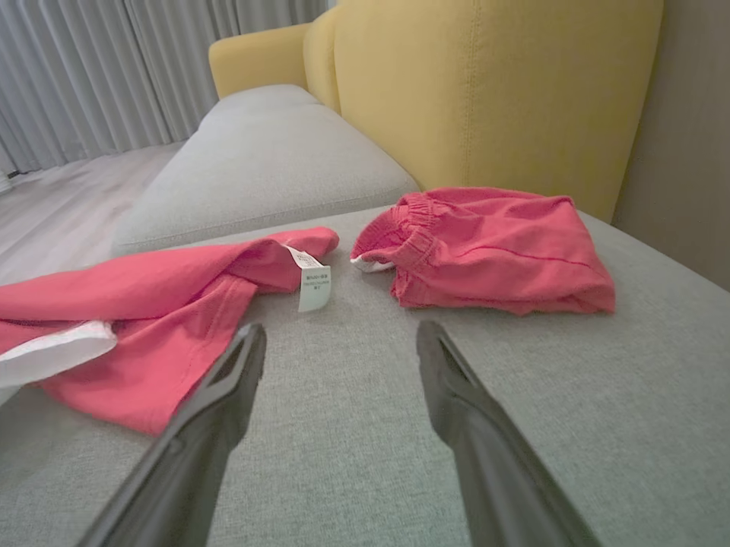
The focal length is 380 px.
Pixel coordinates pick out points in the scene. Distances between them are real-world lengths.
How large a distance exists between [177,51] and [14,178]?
1.87 meters

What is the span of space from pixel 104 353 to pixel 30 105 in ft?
13.72

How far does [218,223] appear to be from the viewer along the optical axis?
59.4 cm

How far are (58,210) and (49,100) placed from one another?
5.987ft

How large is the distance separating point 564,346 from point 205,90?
151.29 inches

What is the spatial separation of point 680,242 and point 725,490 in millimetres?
572

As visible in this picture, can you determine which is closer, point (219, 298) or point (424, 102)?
point (219, 298)

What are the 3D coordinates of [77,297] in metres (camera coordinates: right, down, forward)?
(-0.217, 0.017, 0.262)

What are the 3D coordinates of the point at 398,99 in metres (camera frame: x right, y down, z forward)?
(0.066, -0.351, 0.787)

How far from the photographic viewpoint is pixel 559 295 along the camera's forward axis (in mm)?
249

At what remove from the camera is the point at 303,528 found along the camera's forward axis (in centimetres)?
15.9

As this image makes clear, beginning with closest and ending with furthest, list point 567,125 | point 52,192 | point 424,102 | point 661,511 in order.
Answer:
point 661,511
point 567,125
point 424,102
point 52,192

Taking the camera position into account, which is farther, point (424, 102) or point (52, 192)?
point (52, 192)

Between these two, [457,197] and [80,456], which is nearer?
[80,456]

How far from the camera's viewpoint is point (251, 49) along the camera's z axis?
98.19 inches

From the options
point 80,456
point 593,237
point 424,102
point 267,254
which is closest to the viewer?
point 80,456

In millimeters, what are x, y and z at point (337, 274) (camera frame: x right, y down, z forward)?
(-24, 1, 325)

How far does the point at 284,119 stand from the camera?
1.19 m

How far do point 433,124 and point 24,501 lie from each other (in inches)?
26.02

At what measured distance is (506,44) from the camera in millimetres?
516

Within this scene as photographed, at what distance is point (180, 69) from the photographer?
126.45 inches

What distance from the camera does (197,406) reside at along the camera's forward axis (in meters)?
0.07

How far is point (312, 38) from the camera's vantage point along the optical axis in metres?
1.99
